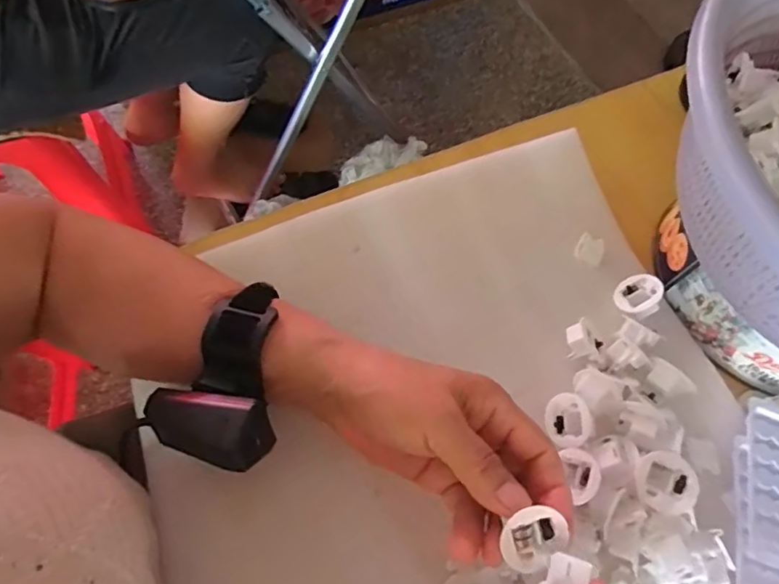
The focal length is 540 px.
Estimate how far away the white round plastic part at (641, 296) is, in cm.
38.7
